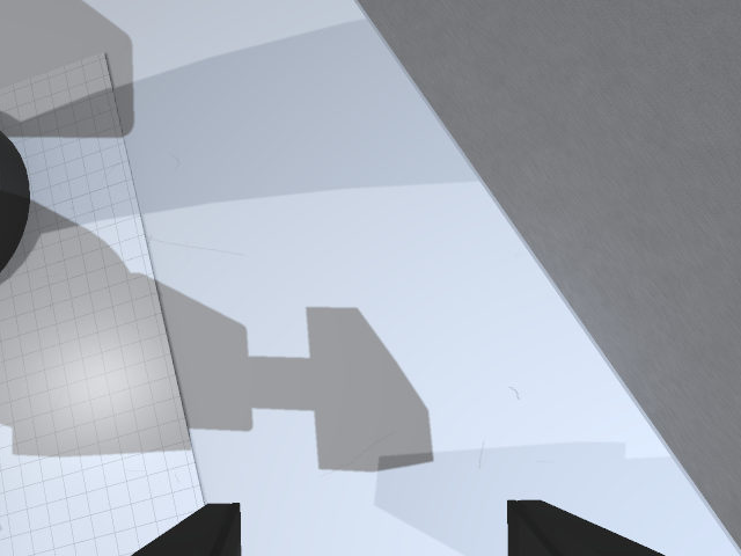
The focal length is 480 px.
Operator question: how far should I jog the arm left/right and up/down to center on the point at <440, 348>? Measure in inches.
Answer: 1.2 to the right and 1.6 up
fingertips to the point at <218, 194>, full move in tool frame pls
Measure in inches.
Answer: 2.3 to the left, 4.0 up and 2.9 forward
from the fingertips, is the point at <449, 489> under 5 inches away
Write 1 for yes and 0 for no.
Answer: 1
